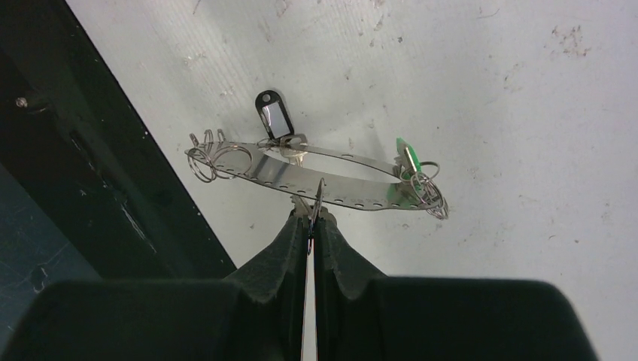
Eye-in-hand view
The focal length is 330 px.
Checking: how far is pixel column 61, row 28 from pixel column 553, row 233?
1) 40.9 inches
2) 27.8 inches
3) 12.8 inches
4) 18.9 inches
4

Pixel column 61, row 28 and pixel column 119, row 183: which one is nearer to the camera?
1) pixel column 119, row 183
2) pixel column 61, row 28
2

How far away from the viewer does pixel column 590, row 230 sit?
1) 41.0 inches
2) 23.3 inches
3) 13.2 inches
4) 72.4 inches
3

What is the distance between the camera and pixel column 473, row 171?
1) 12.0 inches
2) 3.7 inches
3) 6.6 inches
1

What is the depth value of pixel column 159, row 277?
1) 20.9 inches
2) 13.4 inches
2

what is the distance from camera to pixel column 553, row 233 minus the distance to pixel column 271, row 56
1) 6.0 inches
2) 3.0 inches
2

